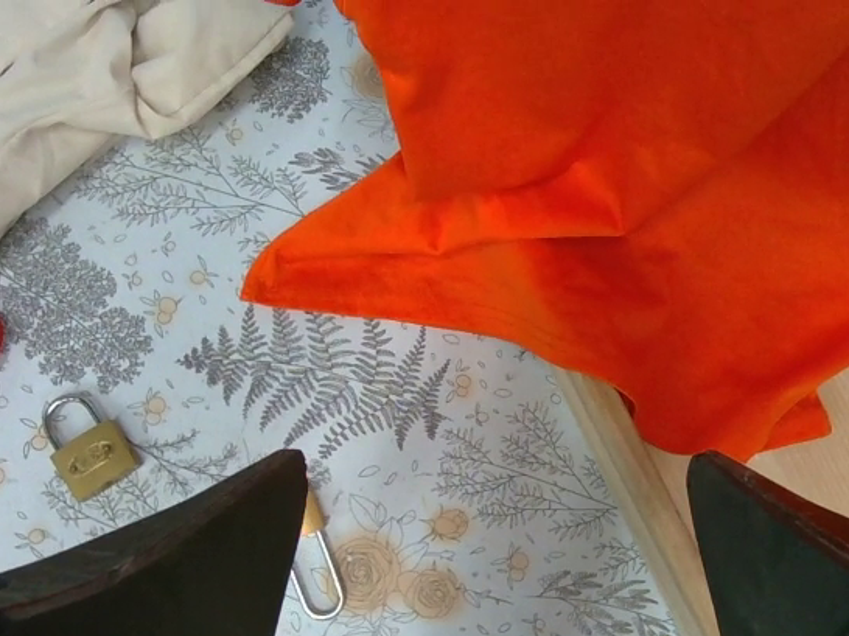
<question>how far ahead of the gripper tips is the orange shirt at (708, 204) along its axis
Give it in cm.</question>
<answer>25.2</answer>
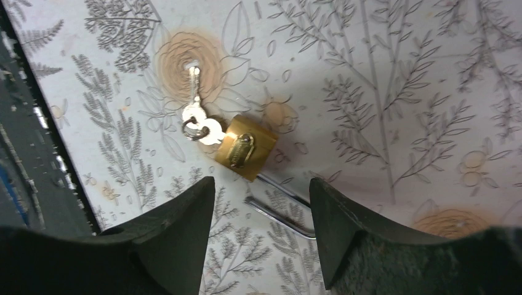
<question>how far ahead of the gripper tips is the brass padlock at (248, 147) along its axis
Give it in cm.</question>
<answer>1.0</answer>
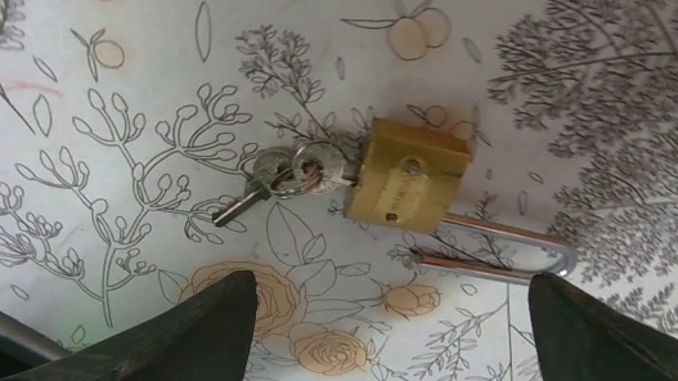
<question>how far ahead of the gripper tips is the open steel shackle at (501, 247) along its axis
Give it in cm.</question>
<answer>2.5</answer>
